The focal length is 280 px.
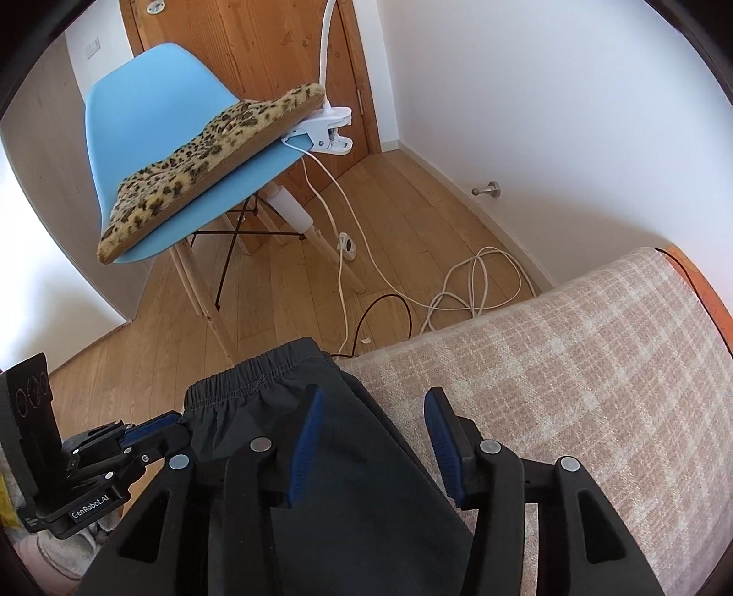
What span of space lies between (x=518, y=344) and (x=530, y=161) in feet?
1.740

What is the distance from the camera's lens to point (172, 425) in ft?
0.478

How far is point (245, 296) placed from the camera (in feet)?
2.499

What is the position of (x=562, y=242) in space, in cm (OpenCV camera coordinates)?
(40.9, -16.0, 48.5)

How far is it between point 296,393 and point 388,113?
1.294 metres

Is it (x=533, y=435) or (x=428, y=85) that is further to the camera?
(x=428, y=85)

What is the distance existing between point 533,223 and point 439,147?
0.491 metres

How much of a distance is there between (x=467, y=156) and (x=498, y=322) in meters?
0.734

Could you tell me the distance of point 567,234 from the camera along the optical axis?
1.510 ft

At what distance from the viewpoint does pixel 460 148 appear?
71.8 centimetres

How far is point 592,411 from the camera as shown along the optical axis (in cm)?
13.0

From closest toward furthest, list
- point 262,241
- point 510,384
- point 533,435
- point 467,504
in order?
point 467,504, point 533,435, point 510,384, point 262,241

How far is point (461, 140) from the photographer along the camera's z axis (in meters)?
0.693

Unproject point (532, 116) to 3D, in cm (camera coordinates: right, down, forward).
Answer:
(32.9, -40.9, 39.3)

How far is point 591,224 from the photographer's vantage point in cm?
38.3

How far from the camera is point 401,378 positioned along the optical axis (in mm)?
175

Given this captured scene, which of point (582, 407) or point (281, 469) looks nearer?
point (281, 469)

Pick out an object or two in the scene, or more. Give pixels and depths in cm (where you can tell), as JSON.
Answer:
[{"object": "beige checked blanket", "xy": [572, 358], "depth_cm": 15.5}, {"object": "wooden door", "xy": [257, 41]}, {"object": "blue chair", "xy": [151, 119]}]
